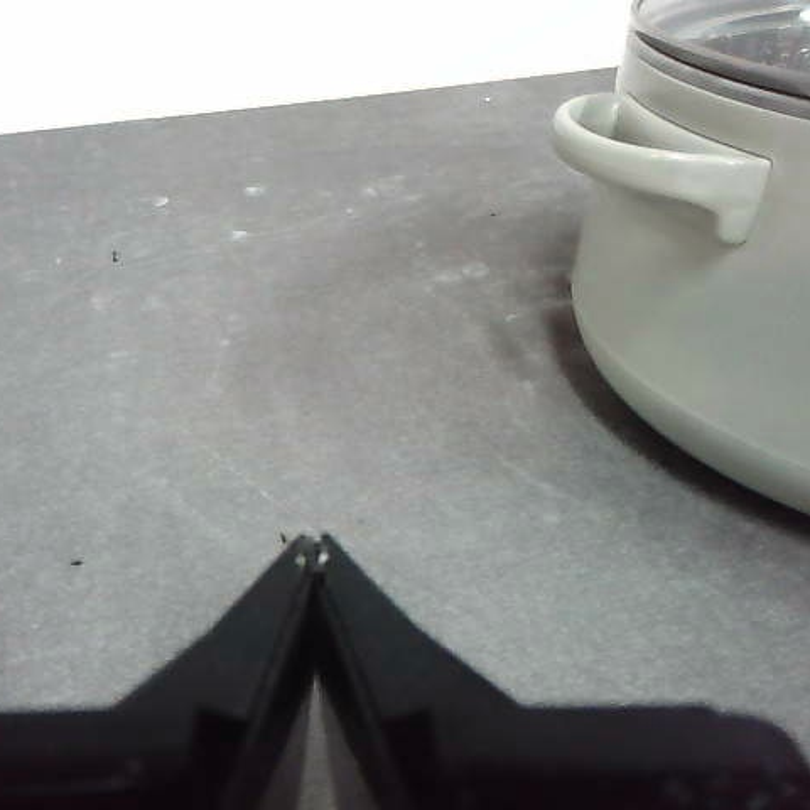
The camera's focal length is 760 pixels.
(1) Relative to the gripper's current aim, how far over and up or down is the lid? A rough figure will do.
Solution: right 0.20 meters and up 0.10 meters
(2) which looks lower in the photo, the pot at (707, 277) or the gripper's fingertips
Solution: the gripper's fingertips
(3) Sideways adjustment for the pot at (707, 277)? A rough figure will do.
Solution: right 0.12 meters
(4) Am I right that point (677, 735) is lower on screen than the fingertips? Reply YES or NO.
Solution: YES
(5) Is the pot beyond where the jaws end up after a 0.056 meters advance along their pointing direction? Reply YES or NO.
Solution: YES
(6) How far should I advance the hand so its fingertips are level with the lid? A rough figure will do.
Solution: 0.25 meters
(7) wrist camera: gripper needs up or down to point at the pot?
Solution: up
